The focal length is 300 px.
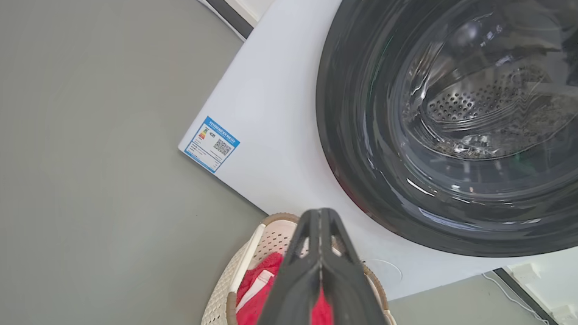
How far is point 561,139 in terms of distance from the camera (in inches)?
16.15

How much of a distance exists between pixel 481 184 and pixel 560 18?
0.271m

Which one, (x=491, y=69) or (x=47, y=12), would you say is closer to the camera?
(x=491, y=69)

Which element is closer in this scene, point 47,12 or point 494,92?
point 494,92

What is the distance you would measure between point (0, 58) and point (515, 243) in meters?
0.976

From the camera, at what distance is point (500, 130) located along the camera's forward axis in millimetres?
451

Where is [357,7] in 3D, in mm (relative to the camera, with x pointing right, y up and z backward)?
(89, 201, -398)

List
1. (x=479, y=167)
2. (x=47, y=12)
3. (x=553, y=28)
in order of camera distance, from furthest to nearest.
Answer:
(x=47, y=12) > (x=479, y=167) > (x=553, y=28)

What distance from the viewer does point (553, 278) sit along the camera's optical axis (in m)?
1.276

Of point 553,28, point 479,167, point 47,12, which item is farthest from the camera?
point 47,12

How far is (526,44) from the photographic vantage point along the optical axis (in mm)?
365

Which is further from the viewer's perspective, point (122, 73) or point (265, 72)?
point (122, 73)

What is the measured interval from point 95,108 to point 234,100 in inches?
11.64

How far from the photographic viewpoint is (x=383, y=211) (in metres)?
0.517

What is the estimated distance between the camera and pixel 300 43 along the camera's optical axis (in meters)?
0.480

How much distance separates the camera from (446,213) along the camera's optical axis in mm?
500

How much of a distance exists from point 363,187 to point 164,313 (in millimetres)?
404

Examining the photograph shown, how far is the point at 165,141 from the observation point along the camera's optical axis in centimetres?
70.9

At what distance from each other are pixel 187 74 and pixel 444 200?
732 millimetres

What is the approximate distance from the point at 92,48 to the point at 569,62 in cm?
89.4

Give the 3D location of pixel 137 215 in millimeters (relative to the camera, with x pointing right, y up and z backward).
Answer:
(-279, -98, -575)

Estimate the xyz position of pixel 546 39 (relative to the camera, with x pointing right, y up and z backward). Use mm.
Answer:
(325, 159, -349)

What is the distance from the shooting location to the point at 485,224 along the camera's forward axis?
0.478 m
